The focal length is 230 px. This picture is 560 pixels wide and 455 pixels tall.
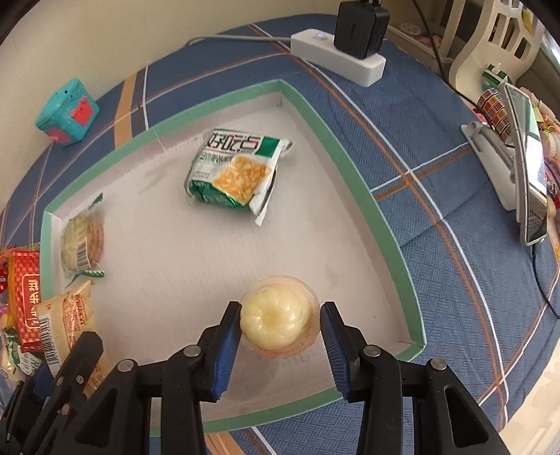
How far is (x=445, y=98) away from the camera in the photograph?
0.205 meters

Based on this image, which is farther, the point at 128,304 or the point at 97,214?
the point at 97,214

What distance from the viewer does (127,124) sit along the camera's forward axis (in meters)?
0.210

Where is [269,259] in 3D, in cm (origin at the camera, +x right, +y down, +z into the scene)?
(-0.7, 2.1, 14.9)

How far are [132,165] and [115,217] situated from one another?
5.3 centimetres

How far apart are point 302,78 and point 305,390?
0.934 ft

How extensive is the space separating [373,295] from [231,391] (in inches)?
4.49

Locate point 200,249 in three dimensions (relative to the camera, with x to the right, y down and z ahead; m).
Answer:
(-0.056, 0.015, 0.155)

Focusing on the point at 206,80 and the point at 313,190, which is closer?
the point at 313,190

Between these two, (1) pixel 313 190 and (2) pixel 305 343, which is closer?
(2) pixel 305 343

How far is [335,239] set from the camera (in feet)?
0.495

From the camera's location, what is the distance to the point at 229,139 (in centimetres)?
15.3

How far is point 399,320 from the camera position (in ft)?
0.407

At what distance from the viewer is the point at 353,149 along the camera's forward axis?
0.583ft

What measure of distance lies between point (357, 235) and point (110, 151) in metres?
0.268

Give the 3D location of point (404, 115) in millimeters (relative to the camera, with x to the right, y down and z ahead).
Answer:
(127, -119, 192)

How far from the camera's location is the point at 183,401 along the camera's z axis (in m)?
0.048

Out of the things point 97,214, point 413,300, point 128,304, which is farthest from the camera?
point 97,214

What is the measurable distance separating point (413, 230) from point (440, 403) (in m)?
0.131

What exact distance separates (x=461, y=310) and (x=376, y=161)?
0.138 metres

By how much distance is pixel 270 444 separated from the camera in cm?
10.5

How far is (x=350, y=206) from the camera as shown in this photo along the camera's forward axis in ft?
0.501

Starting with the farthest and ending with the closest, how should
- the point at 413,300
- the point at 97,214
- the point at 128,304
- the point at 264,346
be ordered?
the point at 97,214
the point at 128,304
the point at 413,300
the point at 264,346
